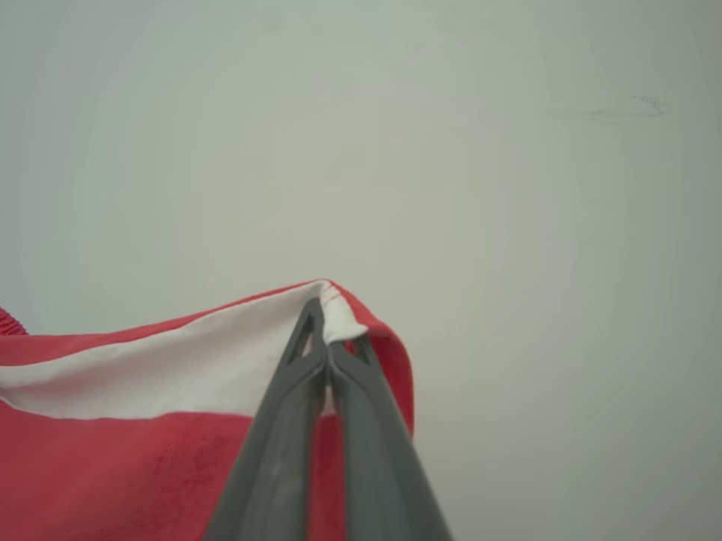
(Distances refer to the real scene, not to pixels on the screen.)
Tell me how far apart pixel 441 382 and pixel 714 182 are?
33.0 cm

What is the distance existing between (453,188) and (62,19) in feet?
1.91

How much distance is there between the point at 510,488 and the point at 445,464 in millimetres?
66

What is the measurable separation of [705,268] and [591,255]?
0.09 meters

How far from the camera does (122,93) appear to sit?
0.50 m

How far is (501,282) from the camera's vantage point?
388mm

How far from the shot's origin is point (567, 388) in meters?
0.35

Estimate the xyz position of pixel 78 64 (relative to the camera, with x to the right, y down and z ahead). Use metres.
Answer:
(-0.387, -0.285, 0.495)

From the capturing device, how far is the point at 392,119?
0.44 meters

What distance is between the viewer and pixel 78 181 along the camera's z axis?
510mm

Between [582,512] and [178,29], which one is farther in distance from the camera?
[178,29]

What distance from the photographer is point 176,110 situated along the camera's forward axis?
48.9 centimetres

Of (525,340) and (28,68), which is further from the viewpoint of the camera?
(28,68)

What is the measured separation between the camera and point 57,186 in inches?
20.23

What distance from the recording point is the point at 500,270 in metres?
0.39

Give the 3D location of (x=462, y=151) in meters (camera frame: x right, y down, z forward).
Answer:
(0.112, -0.132, 0.428)

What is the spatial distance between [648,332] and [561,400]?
0.315 feet

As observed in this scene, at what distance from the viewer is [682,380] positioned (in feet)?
1.06

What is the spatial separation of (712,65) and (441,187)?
0.968ft

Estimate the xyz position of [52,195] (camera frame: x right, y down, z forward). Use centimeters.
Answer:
(-45.2, -11.1, 51.7)

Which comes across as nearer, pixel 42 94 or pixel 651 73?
pixel 651 73
